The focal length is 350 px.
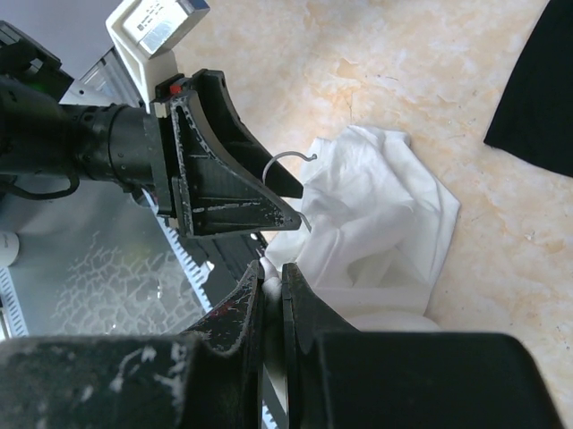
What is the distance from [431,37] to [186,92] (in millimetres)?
411

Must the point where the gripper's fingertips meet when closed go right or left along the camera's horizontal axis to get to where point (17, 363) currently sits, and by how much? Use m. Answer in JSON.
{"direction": "left", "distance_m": 0.022}

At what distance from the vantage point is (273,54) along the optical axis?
22.27 inches

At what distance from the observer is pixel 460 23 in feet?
1.533

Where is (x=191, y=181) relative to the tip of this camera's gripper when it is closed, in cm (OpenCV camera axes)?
(-5.9, -4.4, 8.2)

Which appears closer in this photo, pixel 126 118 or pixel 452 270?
pixel 126 118

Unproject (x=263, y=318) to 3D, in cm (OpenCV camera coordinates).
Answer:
(-0.6, 2.5, 8.5)

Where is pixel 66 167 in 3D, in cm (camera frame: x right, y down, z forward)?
(-15.3, -3.5, 24.1)

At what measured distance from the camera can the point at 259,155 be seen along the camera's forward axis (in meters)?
0.290

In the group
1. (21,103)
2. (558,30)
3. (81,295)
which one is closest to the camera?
(21,103)

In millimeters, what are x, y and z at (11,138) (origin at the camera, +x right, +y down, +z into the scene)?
(-149, -43, 188)

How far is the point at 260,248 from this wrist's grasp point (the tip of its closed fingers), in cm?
36.5

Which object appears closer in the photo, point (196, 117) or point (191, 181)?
point (196, 117)

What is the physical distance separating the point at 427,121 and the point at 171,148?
1.176ft

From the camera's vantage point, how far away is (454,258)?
0.421 m

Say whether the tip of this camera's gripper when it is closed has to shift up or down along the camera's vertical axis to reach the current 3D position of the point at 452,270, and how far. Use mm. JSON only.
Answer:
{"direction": "down", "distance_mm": 44}

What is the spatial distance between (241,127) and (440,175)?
28.4cm

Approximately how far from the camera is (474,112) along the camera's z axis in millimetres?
442

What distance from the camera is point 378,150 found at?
0.440m

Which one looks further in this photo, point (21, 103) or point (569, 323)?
point (569, 323)

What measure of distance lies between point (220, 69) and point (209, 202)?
43.4 centimetres

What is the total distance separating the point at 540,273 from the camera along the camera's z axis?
0.388m

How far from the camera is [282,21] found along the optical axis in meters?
0.570

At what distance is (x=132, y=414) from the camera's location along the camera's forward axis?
29mm

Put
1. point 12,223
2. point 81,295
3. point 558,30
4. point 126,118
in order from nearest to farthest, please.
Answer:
1. point 126,118
2. point 558,30
3. point 81,295
4. point 12,223

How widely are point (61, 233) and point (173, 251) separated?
264 millimetres

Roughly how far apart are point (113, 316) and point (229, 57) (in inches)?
18.82
